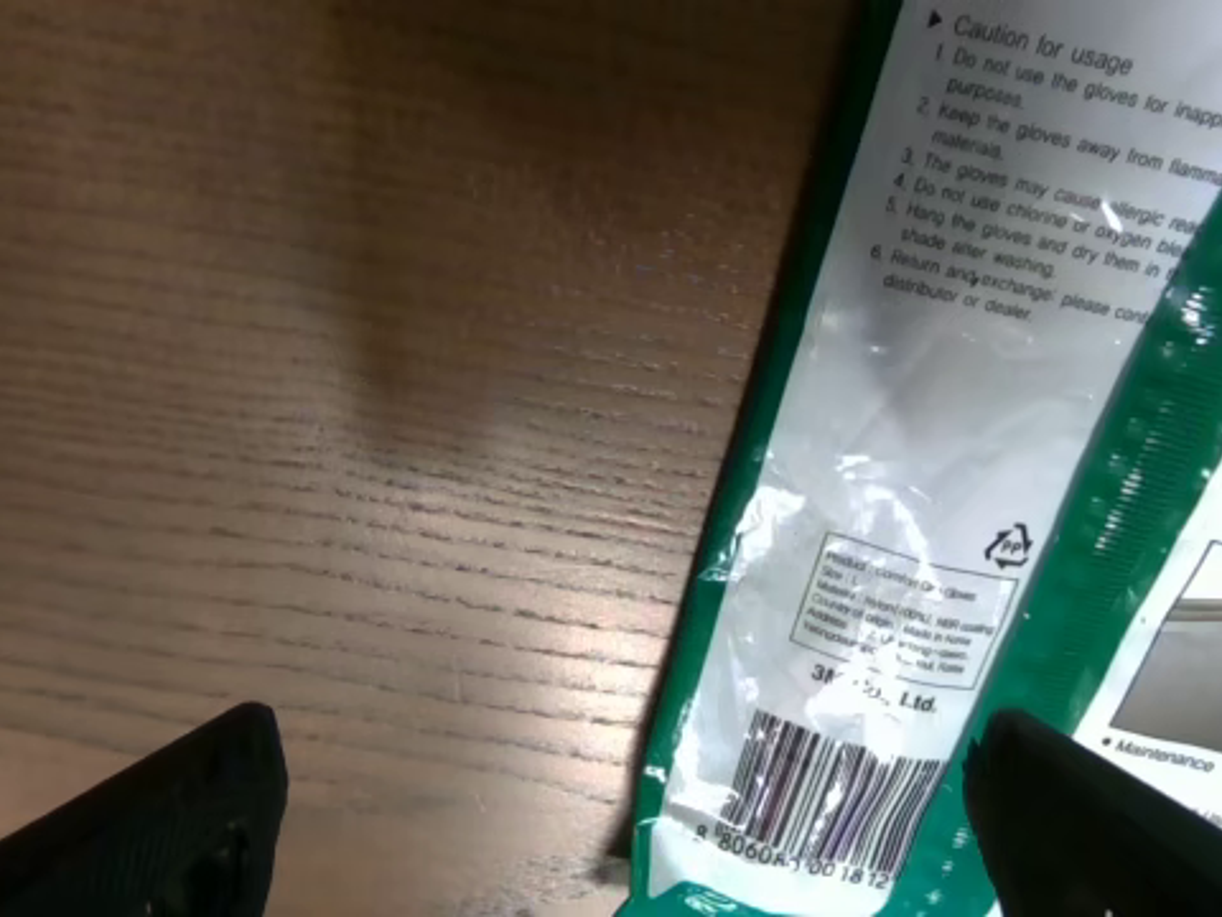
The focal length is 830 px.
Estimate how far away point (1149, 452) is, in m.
0.131
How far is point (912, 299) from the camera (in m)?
0.126
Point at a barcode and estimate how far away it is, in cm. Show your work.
Position in the image: (828, 803)
Edge pixels: (737, 774), (918, 824)
Apparent span = √((918 - 737)² + (824 - 774)²) = 188 px
Real span ≈ 3.6 cm
Distance from the camera = focal length · real span / apparent span = 830 · 3.6 / 188 = 15.9 cm
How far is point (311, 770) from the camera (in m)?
0.166
